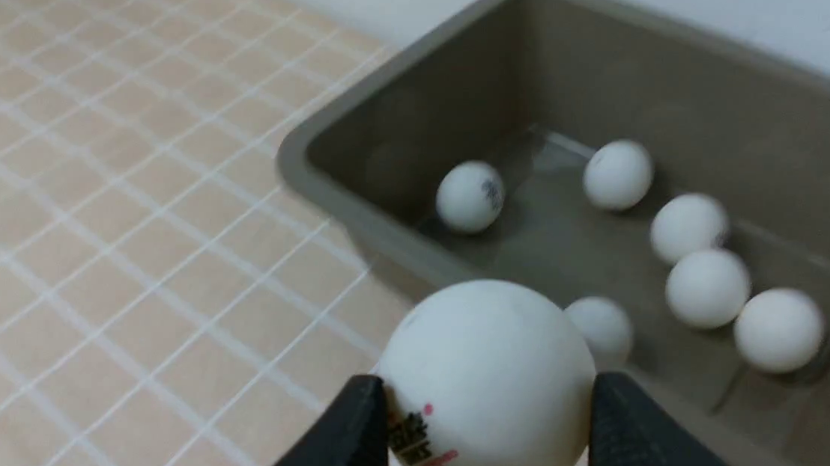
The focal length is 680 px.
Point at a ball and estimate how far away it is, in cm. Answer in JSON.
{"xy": [709, 280], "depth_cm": 35.1}
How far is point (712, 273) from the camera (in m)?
0.352
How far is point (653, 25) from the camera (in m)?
0.399
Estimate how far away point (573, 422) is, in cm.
11.4
